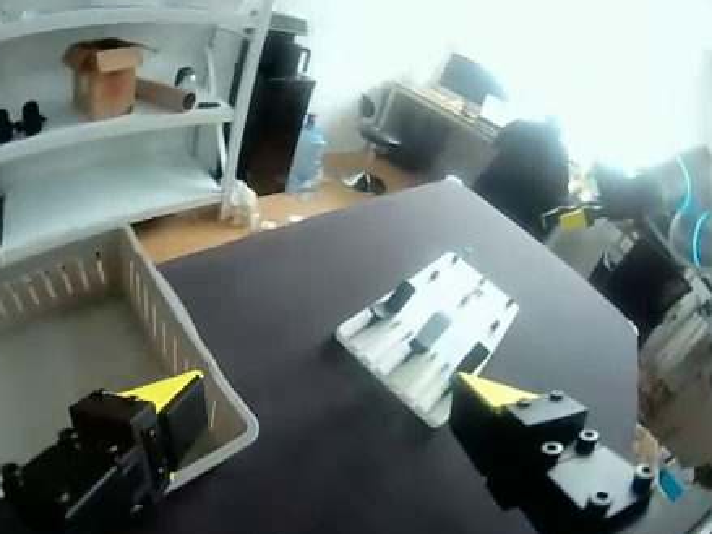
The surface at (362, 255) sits 50.0 cm from the camera.
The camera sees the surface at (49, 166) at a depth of 111.5 cm.
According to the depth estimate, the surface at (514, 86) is 235.4 cm from the camera.
